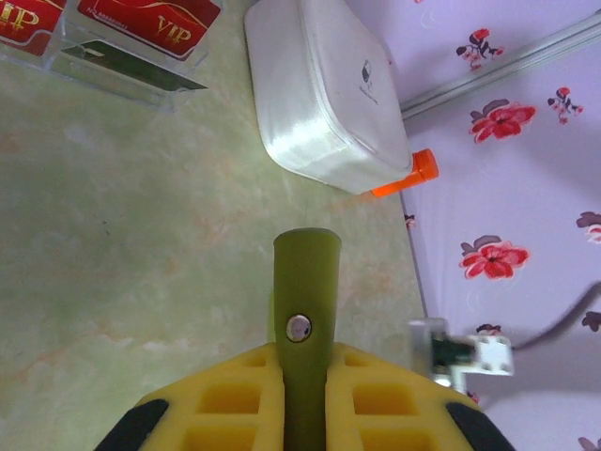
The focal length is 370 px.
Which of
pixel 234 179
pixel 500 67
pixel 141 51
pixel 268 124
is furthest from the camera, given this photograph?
pixel 500 67

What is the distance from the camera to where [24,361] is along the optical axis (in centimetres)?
18.8

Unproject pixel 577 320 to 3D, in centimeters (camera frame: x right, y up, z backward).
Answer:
(45.9, -15.9, -60.6)

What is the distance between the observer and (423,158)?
0.600m

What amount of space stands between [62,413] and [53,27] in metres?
0.224

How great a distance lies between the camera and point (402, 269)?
67.3cm

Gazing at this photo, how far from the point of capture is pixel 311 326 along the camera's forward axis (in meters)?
0.076

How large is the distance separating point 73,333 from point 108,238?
6.2 cm

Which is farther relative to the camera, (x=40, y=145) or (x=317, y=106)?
(x=317, y=106)

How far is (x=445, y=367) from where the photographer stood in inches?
8.27

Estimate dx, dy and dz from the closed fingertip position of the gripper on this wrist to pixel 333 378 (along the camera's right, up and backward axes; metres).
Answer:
(0.005, 0.000, 0.023)

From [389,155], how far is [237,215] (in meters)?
0.238

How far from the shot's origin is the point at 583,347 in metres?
0.595

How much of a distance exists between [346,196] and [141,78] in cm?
34.3

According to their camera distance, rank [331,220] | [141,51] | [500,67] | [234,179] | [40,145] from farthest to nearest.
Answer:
[500,67]
[331,220]
[234,179]
[141,51]
[40,145]

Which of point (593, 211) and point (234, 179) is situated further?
point (593, 211)

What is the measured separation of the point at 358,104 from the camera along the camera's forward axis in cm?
43.7

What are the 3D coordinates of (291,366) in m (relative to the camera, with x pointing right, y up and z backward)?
(-0.002, -0.029, -0.075)

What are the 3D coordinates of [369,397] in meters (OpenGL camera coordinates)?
(0.013, -0.033, -0.071)

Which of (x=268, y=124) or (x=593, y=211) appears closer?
(x=268, y=124)

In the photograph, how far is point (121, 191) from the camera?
10.16 inches

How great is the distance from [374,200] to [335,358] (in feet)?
1.909

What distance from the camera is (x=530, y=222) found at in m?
0.673

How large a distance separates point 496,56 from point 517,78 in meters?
0.062

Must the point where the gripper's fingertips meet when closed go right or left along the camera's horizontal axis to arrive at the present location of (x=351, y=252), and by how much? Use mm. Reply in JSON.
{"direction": "right", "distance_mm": 71}

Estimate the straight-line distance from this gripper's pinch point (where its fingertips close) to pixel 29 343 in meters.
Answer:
0.176

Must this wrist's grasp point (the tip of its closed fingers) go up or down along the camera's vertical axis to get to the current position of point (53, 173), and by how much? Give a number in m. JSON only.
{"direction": "up", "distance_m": 0.062}
